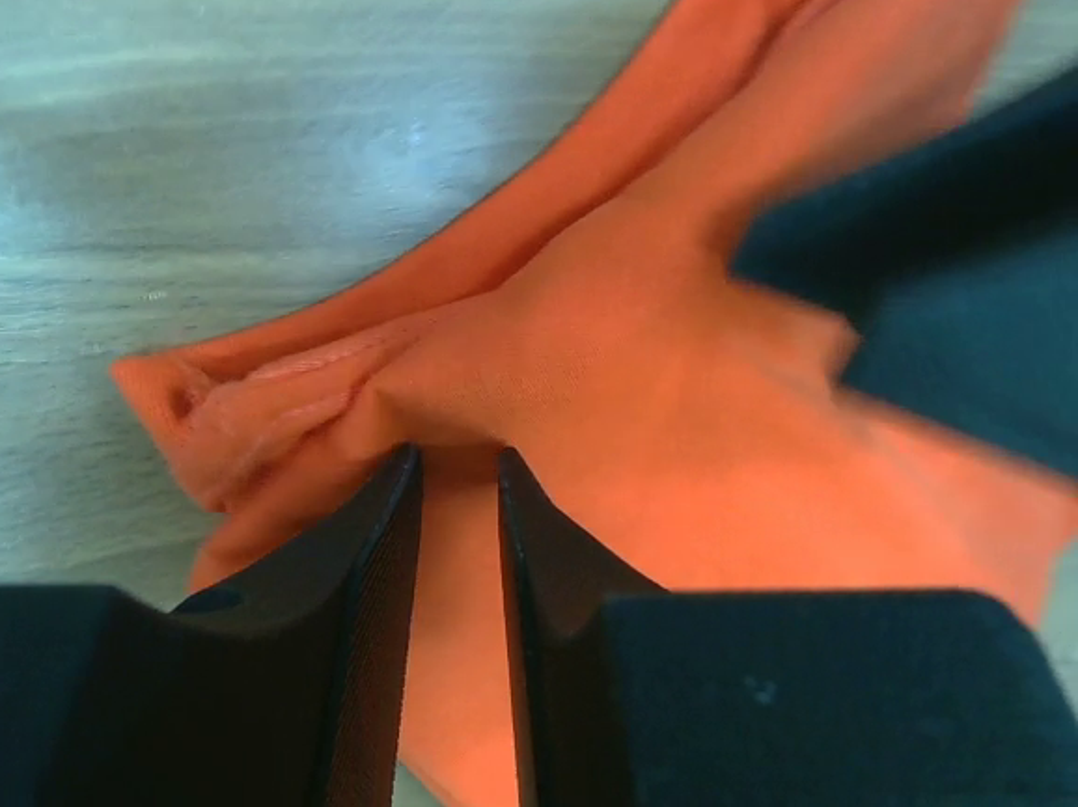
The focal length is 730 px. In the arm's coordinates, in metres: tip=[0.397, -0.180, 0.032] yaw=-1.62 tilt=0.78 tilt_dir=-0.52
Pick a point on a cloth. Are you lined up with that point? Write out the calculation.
Cloth: pixel (575, 327)
Going straight down, the gripper lands at: (454, 464)
Gap right in the image ≈ 0.023 m
Gap up in the image ≈ 0.028 m
Image right, in the arm's axes = (cos(yaw), sin(yaw)) = (cos(-1.62), sin(-1.62)) = (-0.049, -0.999)
Image up, in the arm's axes = (-sin(yaw), cos(yaw)) = (0.999, -0.049)
Move = gap right × image right + gap up × image up = 0.023 × (-0.049, -0.999) + 0.028 × (0.999, -0.049) = (0.027, -0.024) m
Target = tip + move = (0.397, -0.180) + (0.027, -0.024) = (0.424, -0.204) m
Distance to move = √(0.027² + (-0.024)²) = 0.036 m
Lined up (within 0.02 m)? 0.036 ≥ 0.02, so no
